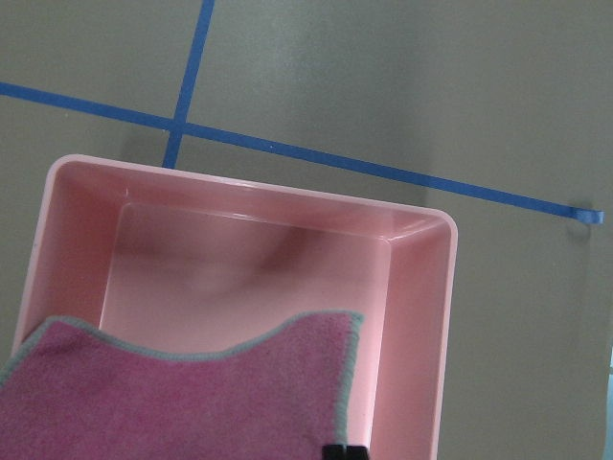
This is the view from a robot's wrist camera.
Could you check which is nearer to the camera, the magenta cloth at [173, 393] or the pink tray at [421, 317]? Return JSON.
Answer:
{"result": "magenta cloth"}
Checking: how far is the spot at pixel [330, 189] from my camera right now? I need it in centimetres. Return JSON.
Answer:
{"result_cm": 37}
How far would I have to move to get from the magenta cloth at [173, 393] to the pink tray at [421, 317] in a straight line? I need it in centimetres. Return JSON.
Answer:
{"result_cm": 16}
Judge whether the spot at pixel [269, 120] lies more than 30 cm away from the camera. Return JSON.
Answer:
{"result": true}
